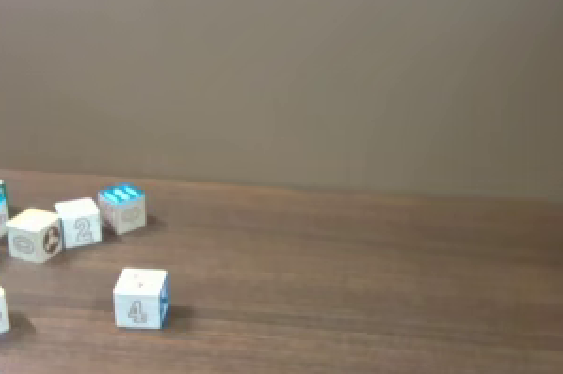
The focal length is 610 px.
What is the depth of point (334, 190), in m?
0.636
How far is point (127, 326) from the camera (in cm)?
41.1
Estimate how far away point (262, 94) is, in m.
0.604
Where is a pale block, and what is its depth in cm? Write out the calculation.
Location: (78, 211)
Edges: (76, 199), (84, 245)
Size in pixels = √((84 - 76)² + (245 - 199)²) = 47 px
True size ≈ 3.9 cm
Depth = focal length · true size / size in pixels = 610 · 3.9 / 47 = 50.6 cm
